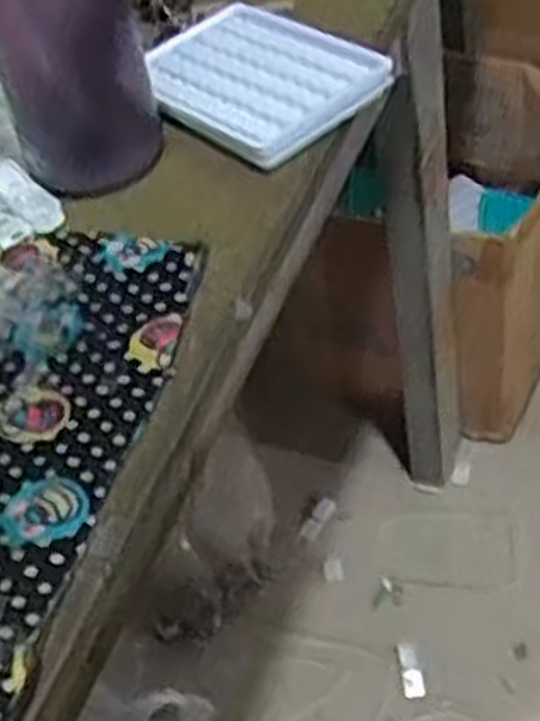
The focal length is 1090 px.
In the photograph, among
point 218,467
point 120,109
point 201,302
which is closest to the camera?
point 201,302

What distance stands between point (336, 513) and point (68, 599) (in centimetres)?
86.8

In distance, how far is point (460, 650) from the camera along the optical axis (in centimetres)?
112.2

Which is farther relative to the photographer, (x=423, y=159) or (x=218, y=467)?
(x=218, y=467)

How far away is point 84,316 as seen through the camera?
0.493 m

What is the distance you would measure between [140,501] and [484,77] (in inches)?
38.18

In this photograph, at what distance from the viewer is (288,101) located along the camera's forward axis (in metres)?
0.579

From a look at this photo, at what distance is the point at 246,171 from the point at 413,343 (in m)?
0.661

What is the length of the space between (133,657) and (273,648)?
0.147m

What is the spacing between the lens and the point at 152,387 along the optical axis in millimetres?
458

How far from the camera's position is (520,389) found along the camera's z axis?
1268mm

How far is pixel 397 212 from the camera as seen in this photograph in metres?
1.046

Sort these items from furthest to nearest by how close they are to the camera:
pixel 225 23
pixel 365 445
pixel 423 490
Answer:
pixel 365 445, pixel 423 490, pixel 225 23

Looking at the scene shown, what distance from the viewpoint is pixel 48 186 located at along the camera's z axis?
56.5 centimetres

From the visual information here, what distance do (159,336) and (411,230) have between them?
2.066ft

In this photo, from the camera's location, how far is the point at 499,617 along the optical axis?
44.66 inches

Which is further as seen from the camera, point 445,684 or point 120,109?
point 445,684

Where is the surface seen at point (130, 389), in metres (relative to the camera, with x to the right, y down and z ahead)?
(-0.058, 0.012, 0.458)

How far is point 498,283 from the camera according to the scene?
114.0cm

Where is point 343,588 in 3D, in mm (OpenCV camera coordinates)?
(80, 251, 1189)

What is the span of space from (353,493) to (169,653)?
0.282m

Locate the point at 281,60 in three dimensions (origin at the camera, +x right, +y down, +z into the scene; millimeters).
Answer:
(7, -164, 607)

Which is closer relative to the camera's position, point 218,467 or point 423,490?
point 218,467
